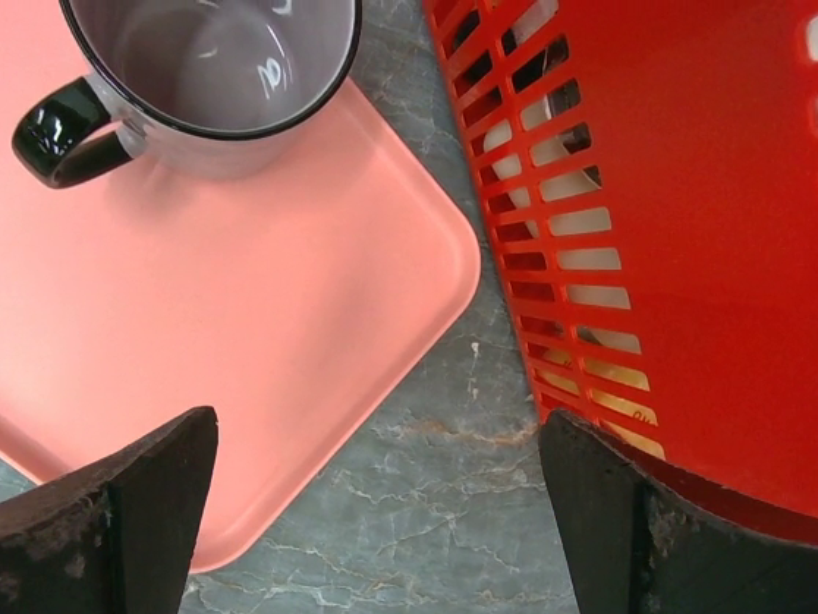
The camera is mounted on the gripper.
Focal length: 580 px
Keeping the gripper fixed, which way in the image must the red basket near (688, 321) be moved to line up with it: left or right?

left

Is moving the gripper left a move toward the pink tray near (91, 311)? Return a boolean.

true

